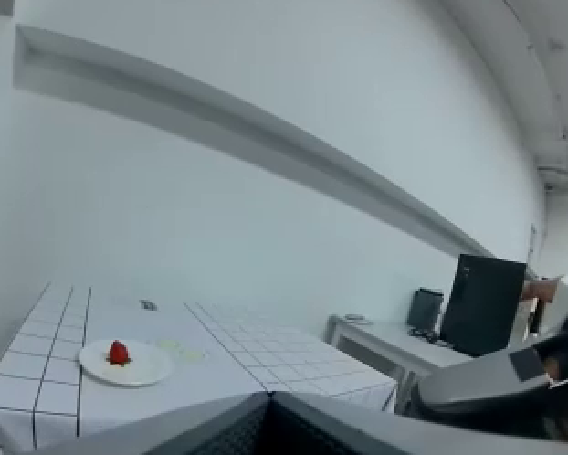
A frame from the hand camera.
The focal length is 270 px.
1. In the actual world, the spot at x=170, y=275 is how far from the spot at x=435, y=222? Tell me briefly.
About 159.3cm apart.
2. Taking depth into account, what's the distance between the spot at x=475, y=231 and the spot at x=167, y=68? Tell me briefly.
Somewhere around 212.5cm.
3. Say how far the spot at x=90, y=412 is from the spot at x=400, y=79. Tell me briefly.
Straight line: 164.2cm.
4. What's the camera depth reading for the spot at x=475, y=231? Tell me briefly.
The camera is 182.5cm from the spot at x=475, y=231.
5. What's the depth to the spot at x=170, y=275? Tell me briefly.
Its depth is about 87.2cm.
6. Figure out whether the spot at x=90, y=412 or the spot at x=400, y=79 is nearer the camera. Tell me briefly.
The spot at x=90, y=412 is closer to the camera.
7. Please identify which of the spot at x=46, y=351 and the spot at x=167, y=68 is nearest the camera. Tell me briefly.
The spot at x=46, y=351 is closer.
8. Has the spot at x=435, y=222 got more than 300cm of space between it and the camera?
No.
